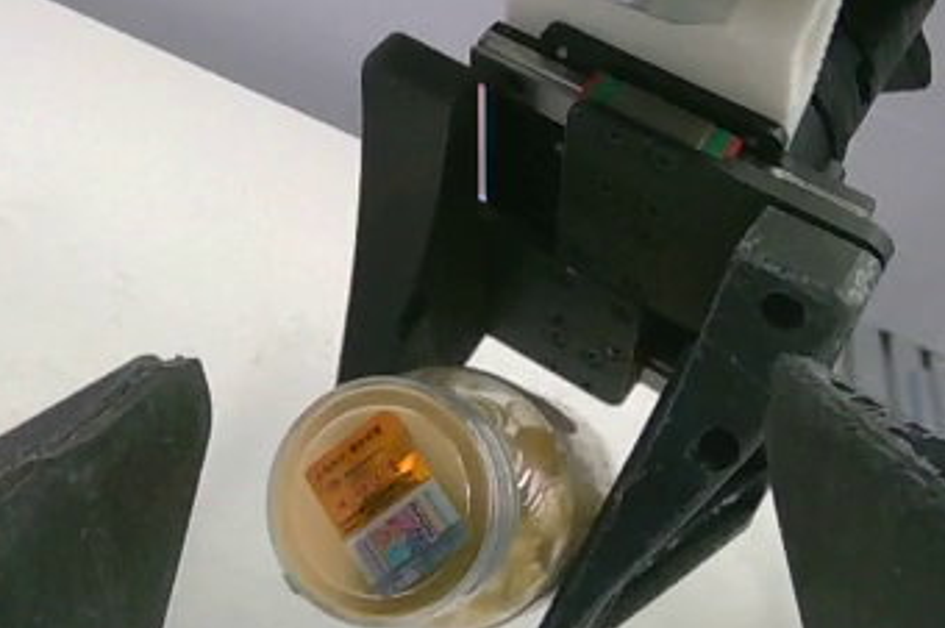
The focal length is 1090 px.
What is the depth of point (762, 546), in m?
0.525
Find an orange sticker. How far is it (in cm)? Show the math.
Pixel: (376, 468)
Edges: (321, 505), (411, 441)
Size in pixels = √((411 - 321)² + (505 - 441)²) = 110 px
True size ≈ 1.8 cm
Depth = focal length · true size / size in pixels = 1090 · 1.8 / 110 = 17.8 cm
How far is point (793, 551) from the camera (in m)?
0.135
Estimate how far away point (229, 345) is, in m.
0.503
